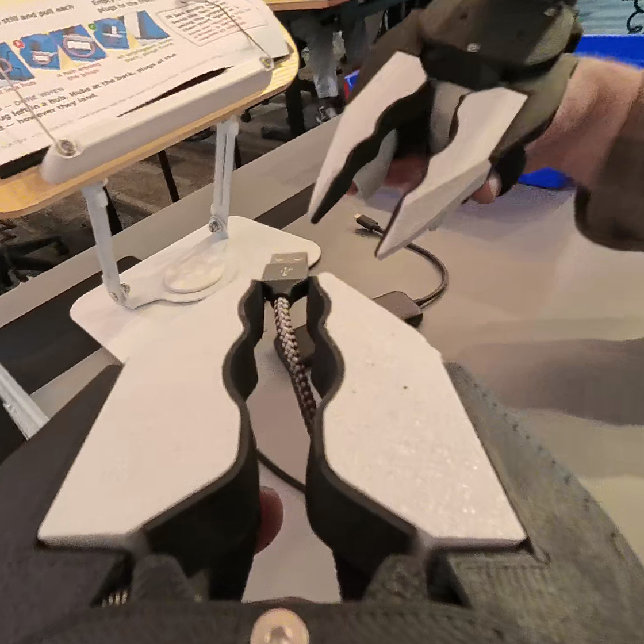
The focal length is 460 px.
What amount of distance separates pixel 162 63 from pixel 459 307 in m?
0.30

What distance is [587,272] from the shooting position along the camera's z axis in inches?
16.34

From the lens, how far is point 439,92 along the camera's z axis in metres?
0.26

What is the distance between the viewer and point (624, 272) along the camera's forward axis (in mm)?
410

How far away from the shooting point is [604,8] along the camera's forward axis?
4.41 metres

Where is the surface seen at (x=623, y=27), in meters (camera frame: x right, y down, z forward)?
(2.329, -2.334, 3.848)

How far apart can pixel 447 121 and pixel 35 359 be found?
1.249 feet

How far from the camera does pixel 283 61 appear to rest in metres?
0.42

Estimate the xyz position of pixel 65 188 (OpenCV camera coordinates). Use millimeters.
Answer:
(-166, -87, 281)

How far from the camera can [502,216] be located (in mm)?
496

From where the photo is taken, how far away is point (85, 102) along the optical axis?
0.30 metres

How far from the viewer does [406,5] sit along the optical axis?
3.13 meters

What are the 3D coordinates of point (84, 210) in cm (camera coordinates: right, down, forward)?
(-130.1, -61.3, 238.7)

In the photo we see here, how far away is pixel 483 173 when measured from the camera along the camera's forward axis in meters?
0.22
